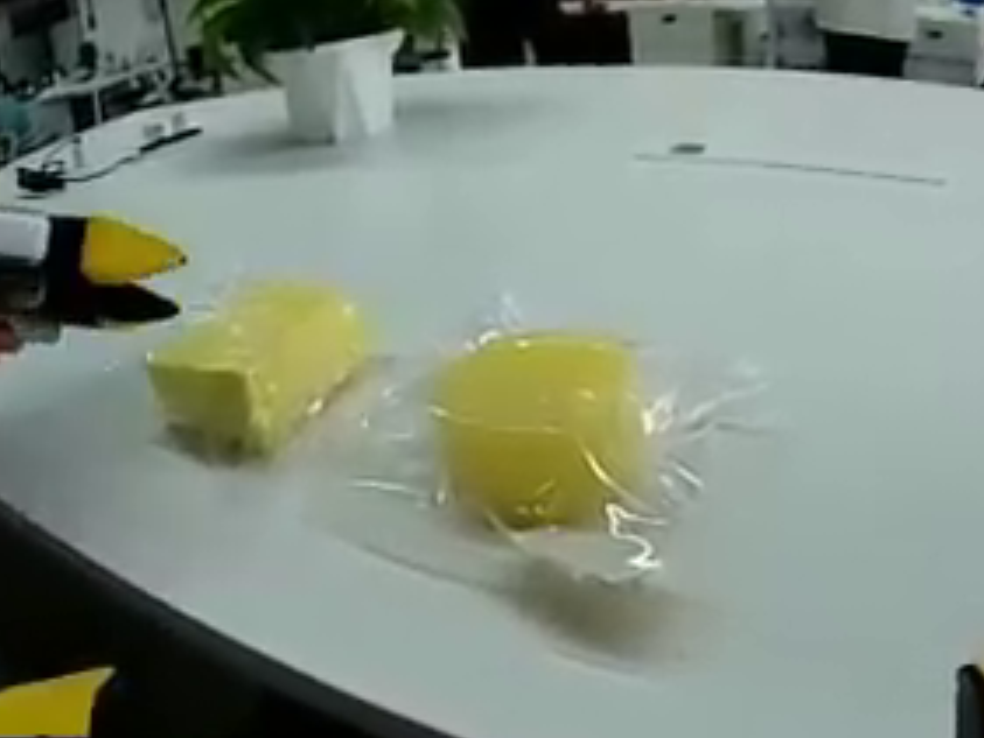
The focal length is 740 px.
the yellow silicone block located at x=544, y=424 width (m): 0.073
